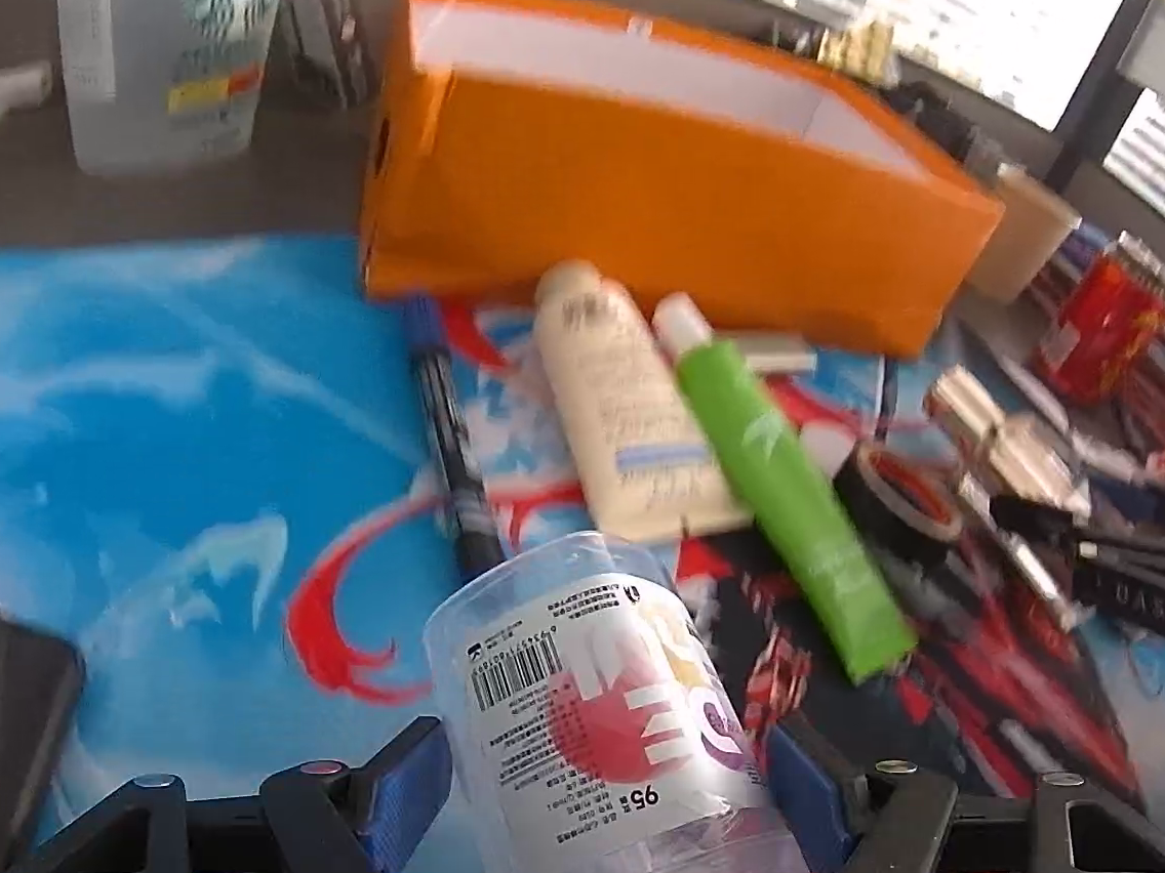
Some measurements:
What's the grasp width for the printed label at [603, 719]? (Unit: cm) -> 4.3 cm.
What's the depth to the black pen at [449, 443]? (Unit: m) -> 0.240 m.
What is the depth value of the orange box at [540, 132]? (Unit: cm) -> 24.8 cm.
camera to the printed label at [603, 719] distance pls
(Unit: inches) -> 4.8 in.
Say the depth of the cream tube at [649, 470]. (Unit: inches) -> 9.8 in.
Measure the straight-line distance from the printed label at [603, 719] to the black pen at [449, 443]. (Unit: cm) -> 14.2 cm.
